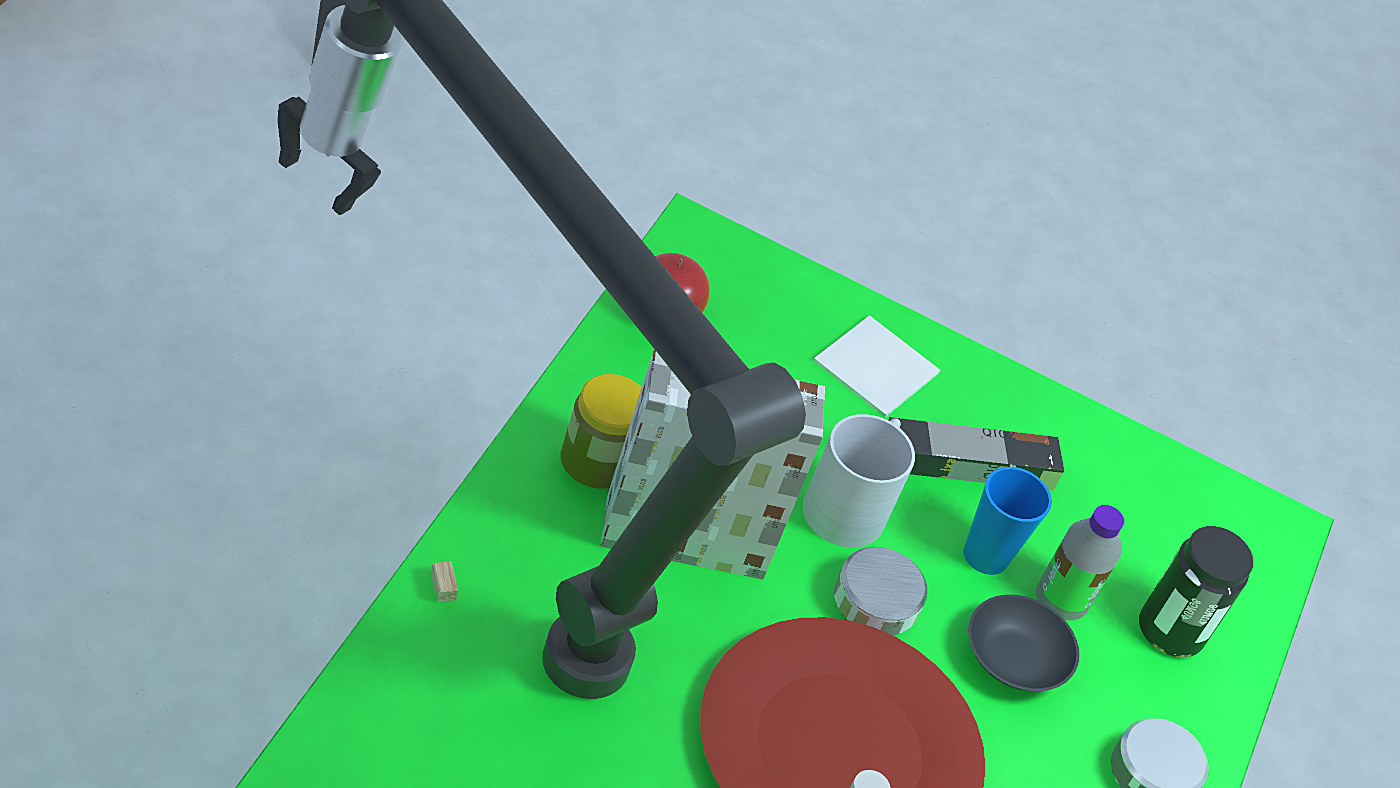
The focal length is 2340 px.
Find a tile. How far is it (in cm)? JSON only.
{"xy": [876, 366], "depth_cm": 243.7}
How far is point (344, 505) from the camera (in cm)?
328.7
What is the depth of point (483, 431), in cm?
343.2
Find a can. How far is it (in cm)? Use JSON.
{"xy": [1158, 756], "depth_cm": 215.0}
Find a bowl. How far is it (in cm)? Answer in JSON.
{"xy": [1023, 643], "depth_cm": 224.1}
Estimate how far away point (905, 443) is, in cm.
224.8
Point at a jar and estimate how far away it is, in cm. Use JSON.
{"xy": [599, 429], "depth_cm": 218.7}
